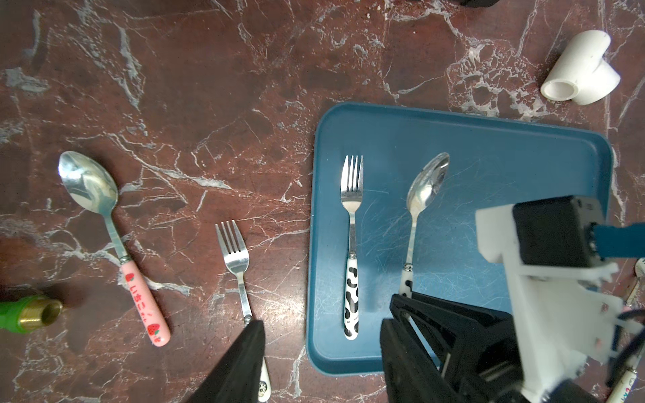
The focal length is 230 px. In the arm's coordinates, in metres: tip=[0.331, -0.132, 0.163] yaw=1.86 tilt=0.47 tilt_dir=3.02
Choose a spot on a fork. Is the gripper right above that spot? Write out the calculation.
Fork: pixel (352, 170)
Where the gripper would land: (294, 246)
Error right in the picture ~ 0.060 m
Error up in the picture ~ 0.074 m
Picture right, in the arm's axes = (cos(yaw), sin(yaw)) = (cos(1.86), sin(1.86)) = (-0.285, 0.958)
Picture up, in the arm's axes = (-sin(yaw), cos(yaw)) = (-0.958, -0.285)
Move = error right * picture right + error up * picture up = 0.060 * (-0.285, 0.958) + 0.074 * (-0.958, -0.285) = (-0.088, 0.036) m
Target = tip + move = (0.331, -0.132) + (-0.088, 0.036) = (0.243, -0.096) m
Distance to move = sqrt((-0.088)**2 + 0.036**2) = 0.095 m
Lined up (within 0.02 m)? 0.095 >= 0.02, so no
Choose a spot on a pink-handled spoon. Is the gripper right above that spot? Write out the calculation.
Pink-handled spoon: pixel (88, 182)
Where the gripper would land: (294, 246)
Error right in the picture ~ -0.172 m
Error up in the picture ~ 0.061 m
Picture right, in the arm's axes = (cos(yaw), sin(yaw)) = (cos(1.86), sin(1.86)) = (-0.285, 0.958)
Picture up, in the arm's axes = (-sin(yaw), cos(yaw)) = (-0.958, -0.285)
Move = error right * picture right + error up * picture up = -0.172 * (-0.285, 0.958) + 0.061 * (-0.958, -0.285) = (-0.009, -0.182) m
Target = tip + move = (0.331, -0.132) + (-0.009, -0.182) = (0.322, -0.314) m
Distance to move = sqrt((-0.009)**2 + (-0.182)**2) = 0.182 m
Lined up (within 0.02 m)? 0.182 >= 0.02, so no
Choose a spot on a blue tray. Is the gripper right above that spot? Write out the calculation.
Blue tray: pixel (514, 161)
Where the gripper would land: (294, 246)
Error right in the picture ~ 0.262 m
Error up in the picture ~ 0.087 m
Picture right, in the arm's axes = (cos(yaw), sin(yaw)) = (cos(1.86), sin(1.86)) = (-0.285, 0.958)
Picture up, in the arm's axes = (-sin(yaw), cos(yaw)) = (-0.958, -0.285)
Move = error right * picture right + error up * picture up = 0.262 * (-0.285, 0.958) + 0.087 * (-0.958, -0.285) = (-0.158, 0.226) m
Target = tip + move = (0.331, -0.132) + (-0.158, 0.226) = (0.173, 0.094) m
Distance to move = sqrt((-0.158)**2 + 0.226**2) = 0.276 m
Lined up (within 0.02 m)? 0.276 >= 0.02, so no
